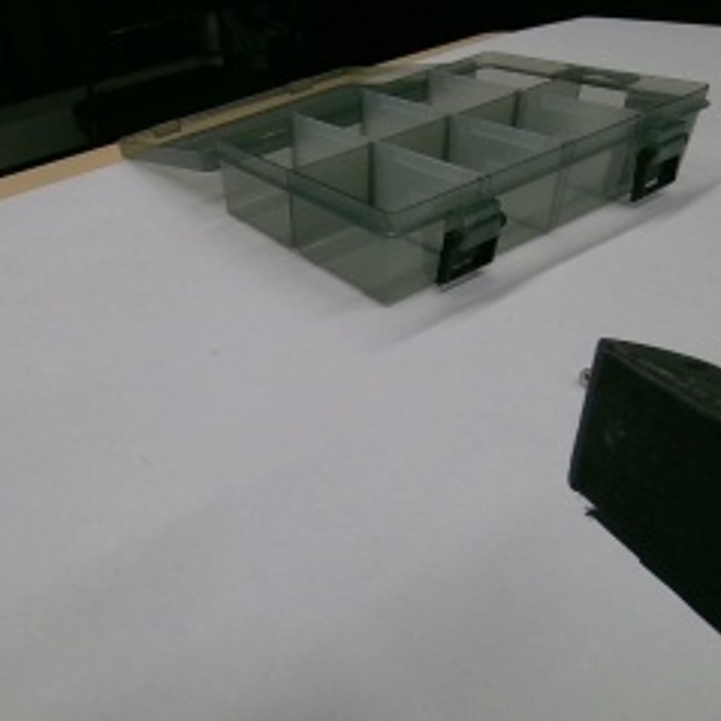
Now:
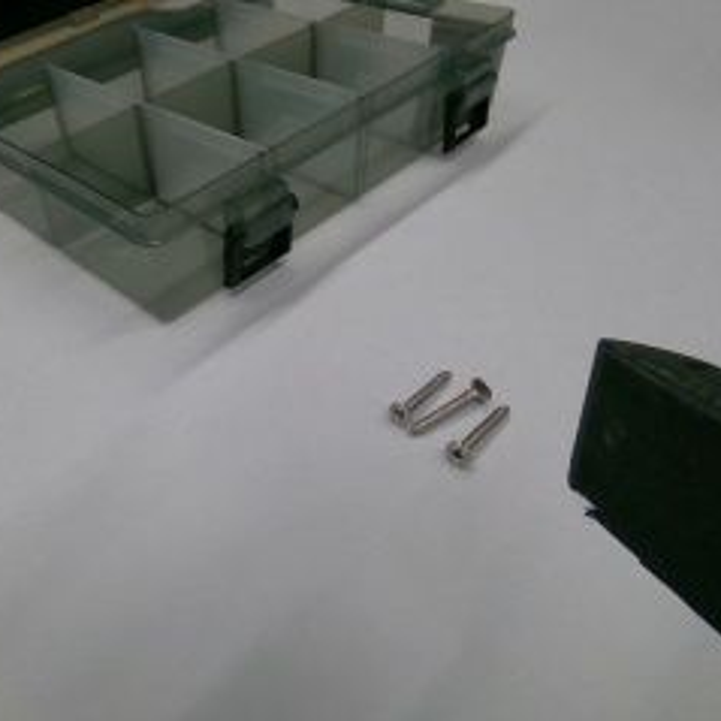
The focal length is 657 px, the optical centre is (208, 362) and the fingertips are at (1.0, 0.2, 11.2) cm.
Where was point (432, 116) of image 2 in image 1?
[624, 168]
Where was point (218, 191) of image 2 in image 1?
[442, 203]
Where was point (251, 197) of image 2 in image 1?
[470, 210]
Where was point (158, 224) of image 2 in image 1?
[399, 220]
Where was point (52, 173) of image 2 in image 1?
[309, 184]
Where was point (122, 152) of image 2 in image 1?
[352, 179]
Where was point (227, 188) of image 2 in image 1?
[450, 202]
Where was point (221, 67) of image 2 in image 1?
[439, 120]
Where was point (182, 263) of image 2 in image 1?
[404, 262]
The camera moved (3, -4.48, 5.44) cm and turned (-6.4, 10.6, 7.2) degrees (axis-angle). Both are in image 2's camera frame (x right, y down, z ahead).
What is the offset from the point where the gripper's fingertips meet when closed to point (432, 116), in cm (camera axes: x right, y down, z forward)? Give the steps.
In image 1: (624, 168)
Lens distortion: small
Without the rotation = (624, 168) rotated by (6.4, -10.6, -7.2) degrees = (454, 65)
Shift in y = 65 - 116 = -51 px
Pixels from centre = 65 - 362 = -297 px
Depth = (focal length * move down - pixels from centre * move ahead) / shift = (657 * (-4.48) - (-297) * 5.44) / (-51) = (-2943.36 - (-1615.68)) / (-51) = -1327.68 / (-51) = 26.0 cm
Right of the camera = (x - centre x) * depth / focal length = (432 - 208) * 26.0 / 657 = 8.9 cm
Down from the camera = (y - centre y) * depth / focal length = (116 - 362) * 26.0 / 657 = -9.7 cm
Offset = (right, down, depth) - fingertips = (8.9, -9.7, 26.0) - (1.0, 0.2, 11.2) = (7.9, -9.9, 14.8) cm
Between the fingers? no
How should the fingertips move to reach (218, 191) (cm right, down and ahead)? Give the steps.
In image 1: (442, 203)
Lens distortion: small
Without the rotation = (442, 203) rotated by (6.4, -10.6, -7.2) degrees = (292, 111)
Shift in y = 111 - 191 = -80 px
Pixels from centre = 111 - 362 = -251 px
Depth = (focal length * move down - pixels from centre * move ahead) / shift = (657 * (-4.48) - (-251) * 5.44) / (-80) = (-2943.36 - (-1365.44)) / (-80) = -1577.92 / (-80) = 19.7 cm
Right of the camera = (x - centre x) * depth / focal length = (218 - 208) * 19.7 / 657 = 0.3 cm
Down from the camera = (y - centre y) * depth / focal length = (191 - 362) * 19.7 / 657 = -5.1 cm
Offset = (right, down, depth) - fingertips = (0.3, -5.1, 19.7) - (1.0, 0.2, 11.2) = (-0.7, -5.3, 8.5) cm
Between the fingers? no
